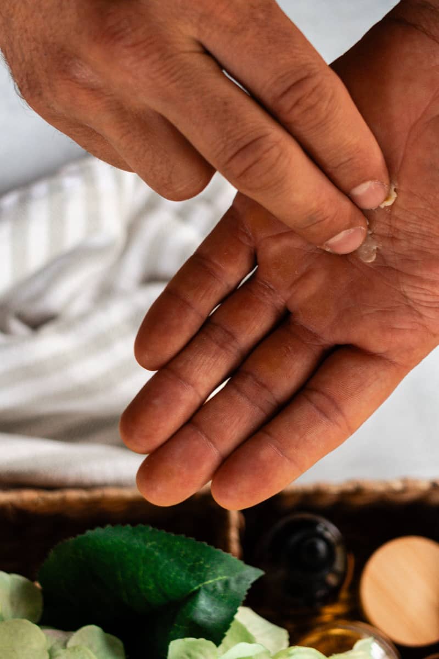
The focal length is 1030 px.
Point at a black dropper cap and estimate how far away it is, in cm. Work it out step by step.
Pixel: (303, 560)
Endpoints: (288, 515), (318, 607)
Size in the image = √((318 - 288)² + (607 - 515)²) = 97 px
Real size ≈ 3.5 cm
Distance from the camera = focal length · real size / size in the image = 1030 · 3.5 / 97 = 37.2 cm
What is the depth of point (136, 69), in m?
0.291
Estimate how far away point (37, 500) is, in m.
0.359
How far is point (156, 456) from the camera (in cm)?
33.7
